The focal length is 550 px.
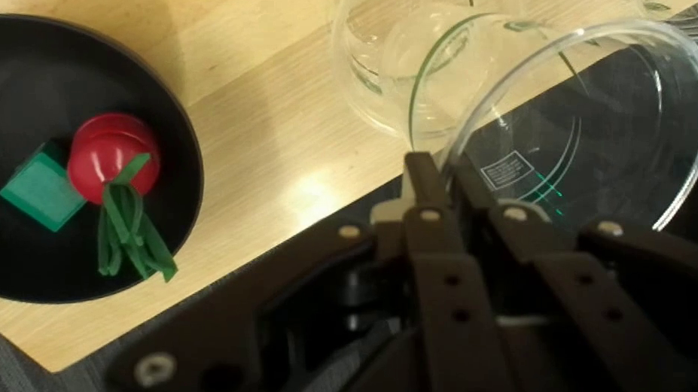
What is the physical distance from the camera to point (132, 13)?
337mm

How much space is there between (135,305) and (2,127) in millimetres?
162

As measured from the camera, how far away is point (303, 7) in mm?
351

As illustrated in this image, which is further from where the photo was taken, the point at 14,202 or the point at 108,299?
the point at 108,299

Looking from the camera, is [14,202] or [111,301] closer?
[14,202]

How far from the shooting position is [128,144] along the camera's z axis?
0.329 metres

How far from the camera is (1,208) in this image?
1.197 ft

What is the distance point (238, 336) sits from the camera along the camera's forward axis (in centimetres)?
8.8

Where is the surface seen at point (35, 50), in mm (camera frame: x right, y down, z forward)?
(-188, -87, 328)

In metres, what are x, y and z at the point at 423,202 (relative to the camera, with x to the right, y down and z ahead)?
(0.018, 0.001, 0.133)

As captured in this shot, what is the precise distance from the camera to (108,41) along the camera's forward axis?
28.2cm

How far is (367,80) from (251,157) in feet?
0.321

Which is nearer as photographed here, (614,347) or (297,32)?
(614,347)

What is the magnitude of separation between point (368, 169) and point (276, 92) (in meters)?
0.089

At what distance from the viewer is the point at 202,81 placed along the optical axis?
362mm

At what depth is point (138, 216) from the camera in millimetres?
310

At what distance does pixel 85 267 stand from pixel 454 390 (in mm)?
352

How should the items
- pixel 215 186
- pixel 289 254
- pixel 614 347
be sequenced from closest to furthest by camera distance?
pixel 614 347 < pixel 289 254 < pixel 215 186

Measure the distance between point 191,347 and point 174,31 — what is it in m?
0.302

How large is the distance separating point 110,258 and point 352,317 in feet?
0.799

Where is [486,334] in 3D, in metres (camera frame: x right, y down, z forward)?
(0.020, 0.020, 0.082)

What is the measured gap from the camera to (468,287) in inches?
3.68

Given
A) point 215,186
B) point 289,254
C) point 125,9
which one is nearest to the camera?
point 289,254
